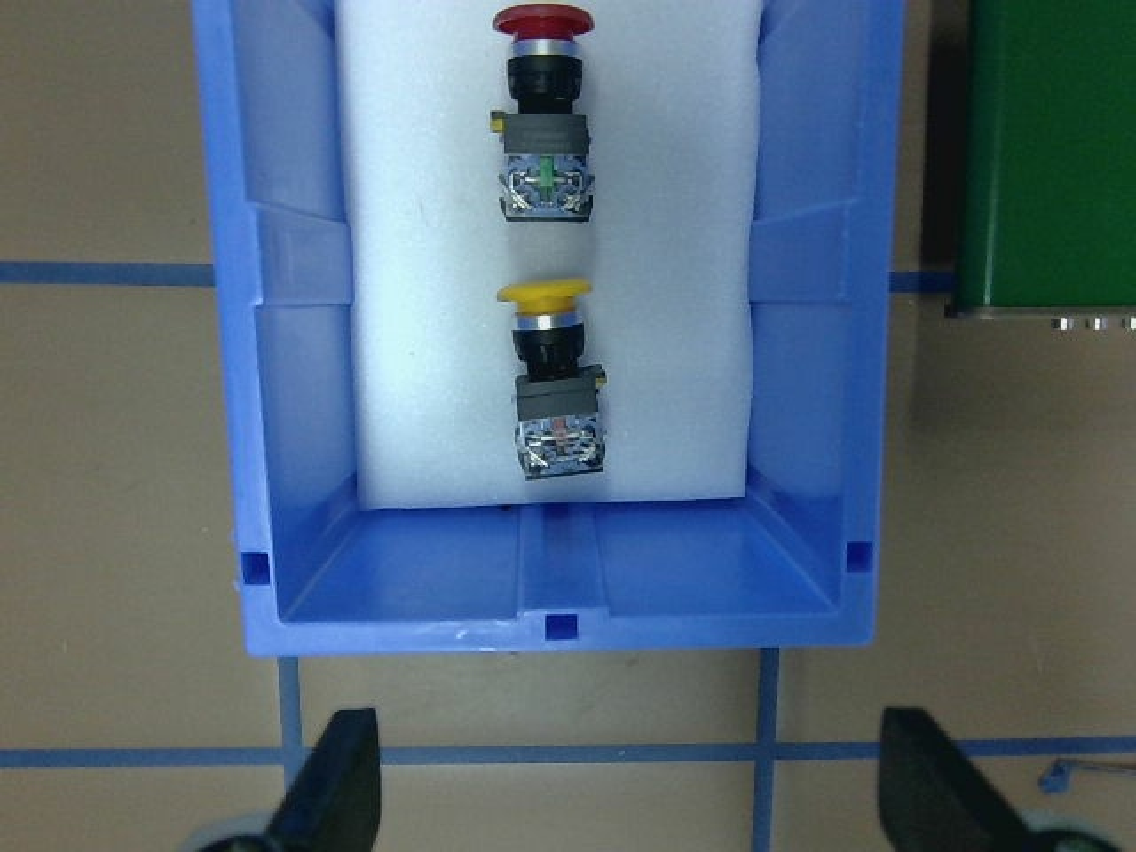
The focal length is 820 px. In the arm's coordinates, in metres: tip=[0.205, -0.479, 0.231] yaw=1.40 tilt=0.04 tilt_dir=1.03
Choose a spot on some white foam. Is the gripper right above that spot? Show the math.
White foam: pixel (668, 102)
Spot straight below the gripper: (585, 497)
Gap right in the image ~ 0.037 m
Gap up in the image ~ 0.168 m
Image right, in the arm's axes = (cos(yaw), sin(yaw)) = (cos(1.40), sin(1.40)) = (0.170, 0.985)
Image up, in the arm's axes = (-sin(yaw), cos(yaw)) = (-0.985, 0.170)
Move = gap right * image right + gap up * image up = 0.037 * (0.170, 0.985) + 0.168 * (-0.985, 0.170) = (-0.159, 0.065) m
Target = tip + move = (0.205, -0.479) + (-0.159, 0.065) = (0.046, -0.414) m
Length of the move = sqrt((-0.159)**2 + 0.065**2) = 0.172 m
Lined up (within 0.02 m)? 0.172 >= 0.02, so no
